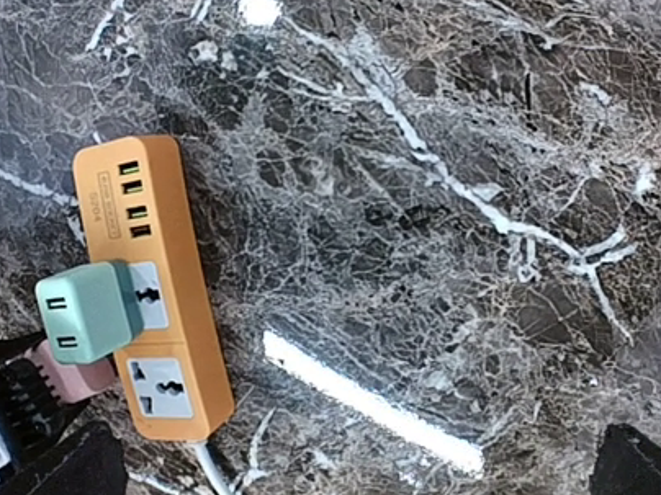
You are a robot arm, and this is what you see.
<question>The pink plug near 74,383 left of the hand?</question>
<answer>yes</answer>
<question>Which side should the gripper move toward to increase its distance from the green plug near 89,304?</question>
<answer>right</answer>
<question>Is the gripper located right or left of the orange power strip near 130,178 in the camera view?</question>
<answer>right</answer>
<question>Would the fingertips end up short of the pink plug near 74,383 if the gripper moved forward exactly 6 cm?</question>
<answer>yes</answer>
